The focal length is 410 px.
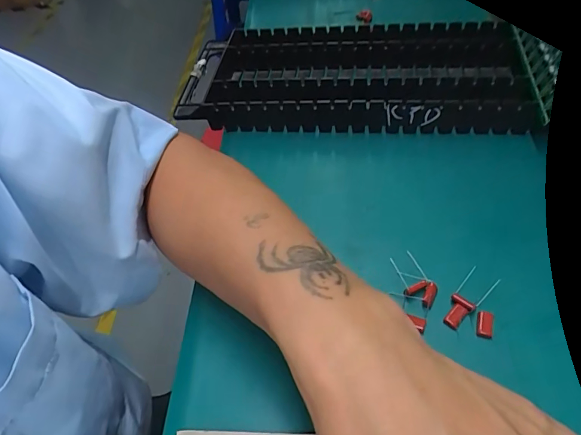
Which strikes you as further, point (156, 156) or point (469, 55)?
point (469, 55)

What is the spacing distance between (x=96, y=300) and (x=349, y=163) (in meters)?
0.24

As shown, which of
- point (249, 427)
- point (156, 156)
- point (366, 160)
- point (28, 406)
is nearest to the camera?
point (28, 406)

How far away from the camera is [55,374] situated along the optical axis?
220 millimetres

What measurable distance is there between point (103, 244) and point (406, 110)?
0.879 feet

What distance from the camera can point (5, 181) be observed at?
201 millimetres

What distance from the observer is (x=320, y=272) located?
18.7 centimetres

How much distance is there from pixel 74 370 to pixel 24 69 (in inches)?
6.70

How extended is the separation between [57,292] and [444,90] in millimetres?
351

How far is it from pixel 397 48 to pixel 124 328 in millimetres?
413

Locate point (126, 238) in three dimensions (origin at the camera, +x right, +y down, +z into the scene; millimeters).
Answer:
(-101, 13, 254)

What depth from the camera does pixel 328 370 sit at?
6.07 inches

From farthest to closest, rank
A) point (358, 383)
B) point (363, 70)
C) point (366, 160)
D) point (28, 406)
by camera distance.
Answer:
point (363, 70) > point (366, 160) > point (28, 406) > point (358, 383)

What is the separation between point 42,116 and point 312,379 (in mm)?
189

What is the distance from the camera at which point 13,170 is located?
202 millimetres

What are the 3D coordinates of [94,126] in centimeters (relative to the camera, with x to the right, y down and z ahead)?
(-11.1, -5.1, 23.5)

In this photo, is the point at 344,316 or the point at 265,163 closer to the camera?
the point at 344,316

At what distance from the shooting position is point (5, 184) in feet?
0.66

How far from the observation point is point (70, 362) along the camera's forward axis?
234 millimetres

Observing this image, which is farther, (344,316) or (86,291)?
(86,291)

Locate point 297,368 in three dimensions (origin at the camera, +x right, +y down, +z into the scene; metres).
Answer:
(0.003, 0.059, 0.162)

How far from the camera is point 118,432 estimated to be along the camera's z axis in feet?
0.96

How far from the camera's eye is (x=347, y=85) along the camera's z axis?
0.40 m
